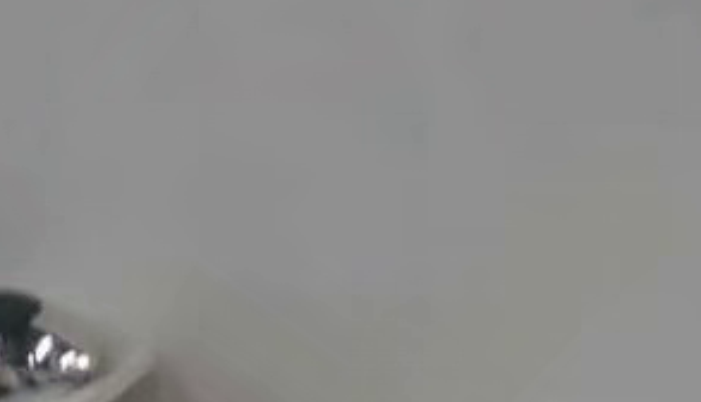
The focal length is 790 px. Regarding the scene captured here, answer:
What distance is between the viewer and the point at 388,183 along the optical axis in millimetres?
692

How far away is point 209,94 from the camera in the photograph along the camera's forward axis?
2.350ft

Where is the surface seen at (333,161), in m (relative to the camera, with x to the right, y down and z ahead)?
(-0.015, -0.034, 0.700)

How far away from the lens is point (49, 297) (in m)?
0.770

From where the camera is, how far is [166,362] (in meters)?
0.754

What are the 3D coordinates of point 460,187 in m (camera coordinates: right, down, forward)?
(0.095, -0.011, 0.681)

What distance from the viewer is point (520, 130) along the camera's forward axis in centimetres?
66.6

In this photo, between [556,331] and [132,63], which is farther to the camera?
[132,63]

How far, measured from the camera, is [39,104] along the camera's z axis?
750mm

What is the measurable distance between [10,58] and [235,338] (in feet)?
1.114

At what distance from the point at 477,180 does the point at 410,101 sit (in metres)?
0.089

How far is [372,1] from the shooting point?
0.680m

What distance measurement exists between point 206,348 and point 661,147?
17.47 inches

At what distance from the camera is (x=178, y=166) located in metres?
0.729

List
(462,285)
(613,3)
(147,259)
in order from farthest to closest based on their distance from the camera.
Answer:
(147,259), (462,285), (613,3)

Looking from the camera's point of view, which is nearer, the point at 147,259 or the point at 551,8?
the point at 551,8

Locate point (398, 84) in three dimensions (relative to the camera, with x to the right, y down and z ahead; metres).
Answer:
(0.041, -0.099, 0.682)

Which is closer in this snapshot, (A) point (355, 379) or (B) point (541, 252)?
(B) point (541, 252)

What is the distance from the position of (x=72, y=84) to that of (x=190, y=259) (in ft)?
0.644

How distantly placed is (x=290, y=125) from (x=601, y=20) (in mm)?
276

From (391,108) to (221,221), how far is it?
187mm

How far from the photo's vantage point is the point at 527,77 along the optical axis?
66.1 cm

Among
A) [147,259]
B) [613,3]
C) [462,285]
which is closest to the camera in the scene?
[613,3]
